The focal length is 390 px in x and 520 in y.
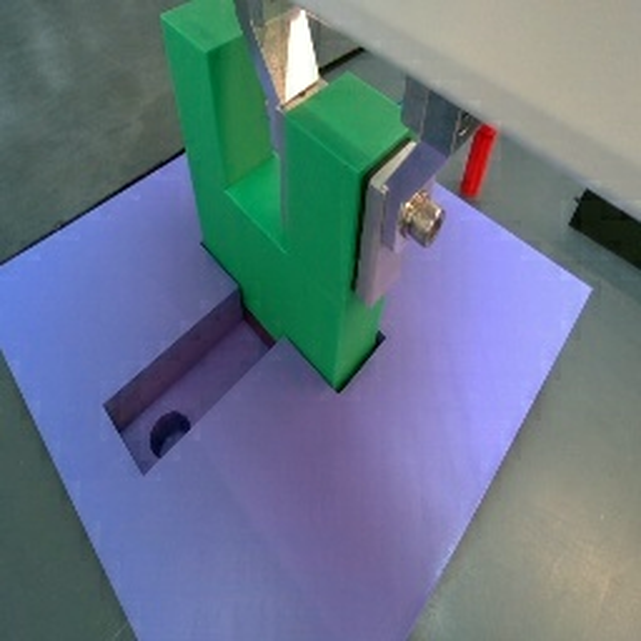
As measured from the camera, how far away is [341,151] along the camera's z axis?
11.5 cm

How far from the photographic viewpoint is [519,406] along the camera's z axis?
17.0 centimetres

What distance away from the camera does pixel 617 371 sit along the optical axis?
0.245 m

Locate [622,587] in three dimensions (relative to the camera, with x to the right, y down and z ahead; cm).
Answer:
(14.7, 9.4, 18.5)

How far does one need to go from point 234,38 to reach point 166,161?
0.714ft

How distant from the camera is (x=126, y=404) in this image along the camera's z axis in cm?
17.8

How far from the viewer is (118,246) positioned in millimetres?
216

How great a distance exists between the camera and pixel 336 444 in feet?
0.527

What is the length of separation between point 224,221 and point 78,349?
0.081m

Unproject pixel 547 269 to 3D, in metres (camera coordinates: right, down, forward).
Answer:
(0.127, -0.022, 0.212)

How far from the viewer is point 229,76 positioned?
14.9 centimetres

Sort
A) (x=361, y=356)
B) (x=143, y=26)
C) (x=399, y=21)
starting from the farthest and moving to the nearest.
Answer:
(x=143, y=26) → (x=361, y=356) → (x=399, y=21)

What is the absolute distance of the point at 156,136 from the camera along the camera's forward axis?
0.331 m

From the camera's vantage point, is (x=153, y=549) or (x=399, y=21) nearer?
(x=399, y=21)

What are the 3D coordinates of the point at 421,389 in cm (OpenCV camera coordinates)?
(4.8, 2.2, 17.4)

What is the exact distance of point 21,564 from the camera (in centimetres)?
18.5

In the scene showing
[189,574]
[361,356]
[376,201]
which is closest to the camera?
[376,201]

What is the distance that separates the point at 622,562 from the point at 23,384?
0.945 ft

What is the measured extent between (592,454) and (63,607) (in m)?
0.276

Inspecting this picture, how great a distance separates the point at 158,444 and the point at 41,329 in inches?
2.76

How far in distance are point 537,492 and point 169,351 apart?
0.197 metres

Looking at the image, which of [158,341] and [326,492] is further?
[158,341]

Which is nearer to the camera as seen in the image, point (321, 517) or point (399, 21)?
point (399, 21)
